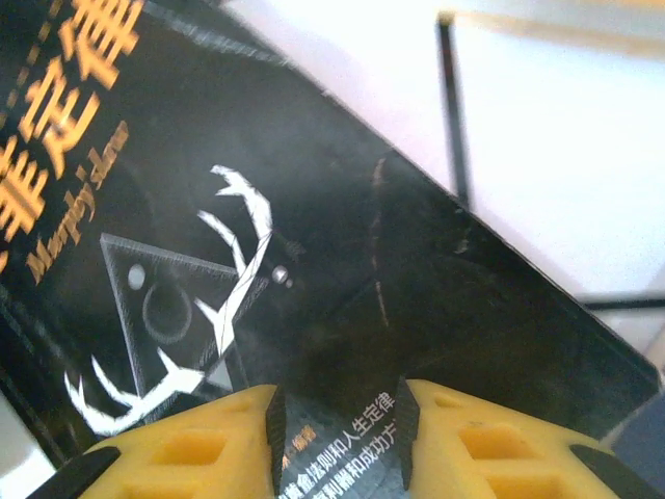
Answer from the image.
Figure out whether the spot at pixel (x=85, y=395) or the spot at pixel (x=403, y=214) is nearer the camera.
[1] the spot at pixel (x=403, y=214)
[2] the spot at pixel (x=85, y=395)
1
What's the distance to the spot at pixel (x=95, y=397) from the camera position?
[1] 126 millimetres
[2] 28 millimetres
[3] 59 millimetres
1
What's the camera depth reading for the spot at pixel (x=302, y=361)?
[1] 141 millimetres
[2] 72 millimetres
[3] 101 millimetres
3
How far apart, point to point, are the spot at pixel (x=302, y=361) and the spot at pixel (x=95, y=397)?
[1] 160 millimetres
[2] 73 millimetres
2
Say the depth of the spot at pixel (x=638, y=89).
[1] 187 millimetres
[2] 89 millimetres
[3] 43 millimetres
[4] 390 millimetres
2
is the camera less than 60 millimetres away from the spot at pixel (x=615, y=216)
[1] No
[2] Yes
1
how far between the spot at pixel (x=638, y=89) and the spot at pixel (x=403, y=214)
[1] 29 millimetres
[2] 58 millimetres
2
